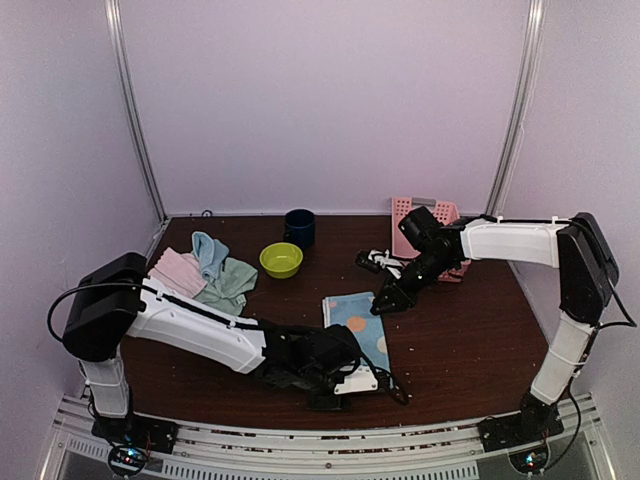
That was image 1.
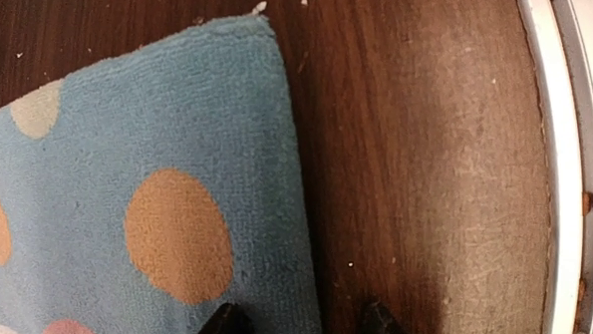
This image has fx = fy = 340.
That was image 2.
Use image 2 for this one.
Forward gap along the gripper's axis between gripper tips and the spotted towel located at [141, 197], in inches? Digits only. 0.9
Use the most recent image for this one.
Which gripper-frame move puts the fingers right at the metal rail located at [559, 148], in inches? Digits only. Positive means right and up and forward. [3.2, 2.1, 0.5]
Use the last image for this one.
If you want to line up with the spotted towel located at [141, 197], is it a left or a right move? left
